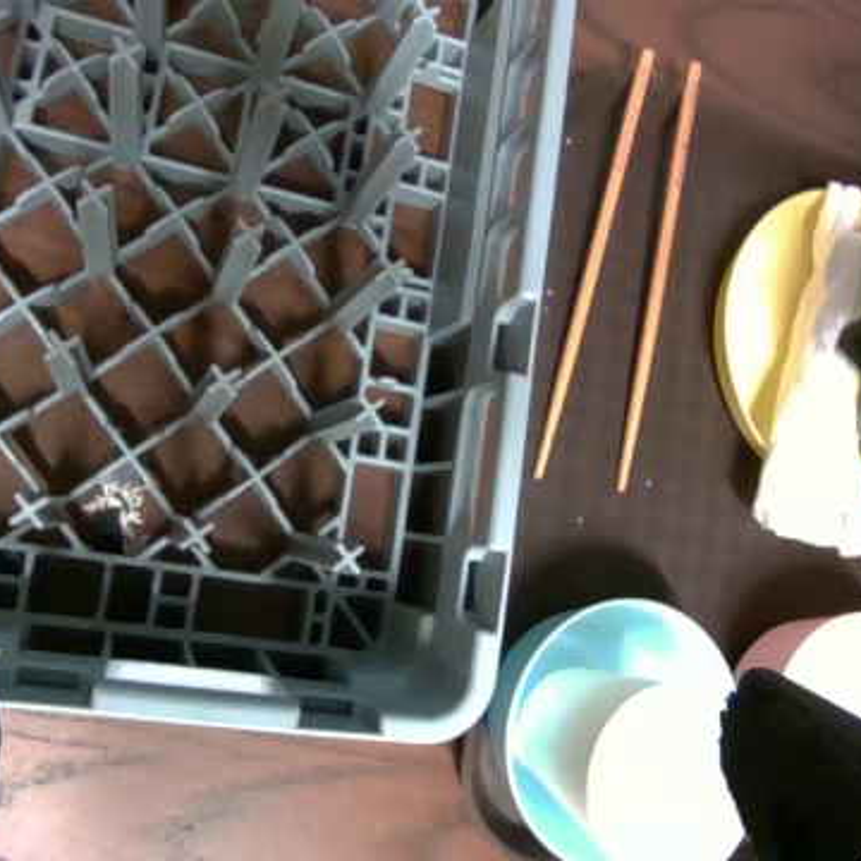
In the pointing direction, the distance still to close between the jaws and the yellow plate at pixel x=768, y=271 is 0.365 metres.
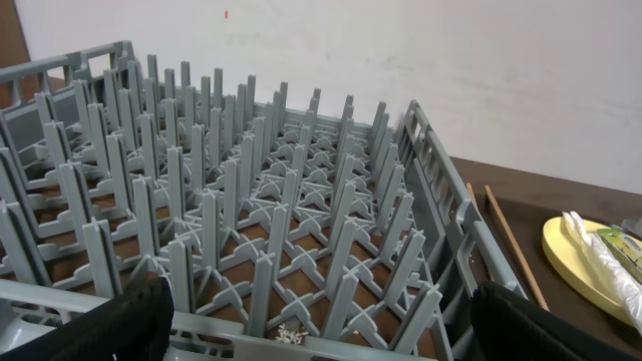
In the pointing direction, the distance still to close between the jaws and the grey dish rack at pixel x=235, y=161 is 0.192 metres.
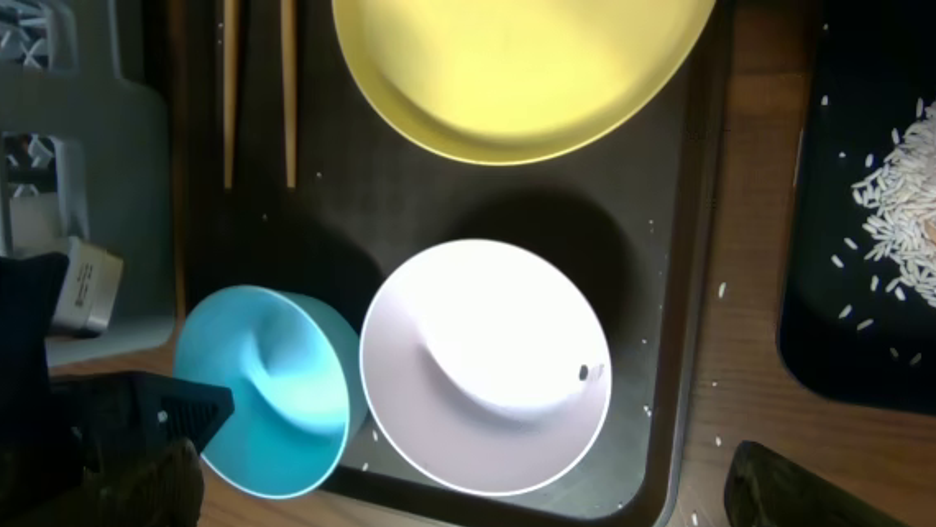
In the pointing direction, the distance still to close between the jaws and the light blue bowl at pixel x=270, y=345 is 0.220 metres.
